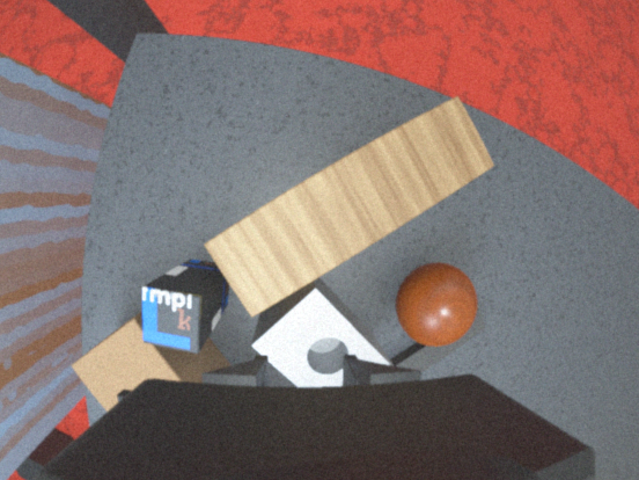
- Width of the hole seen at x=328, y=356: 1.1 inches
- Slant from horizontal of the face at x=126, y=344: 0°
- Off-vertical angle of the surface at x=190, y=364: 0°
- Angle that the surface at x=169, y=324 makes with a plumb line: 90°
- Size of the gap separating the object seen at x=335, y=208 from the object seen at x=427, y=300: 1.9 inches
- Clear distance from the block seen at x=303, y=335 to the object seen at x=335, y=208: 0.3 inches
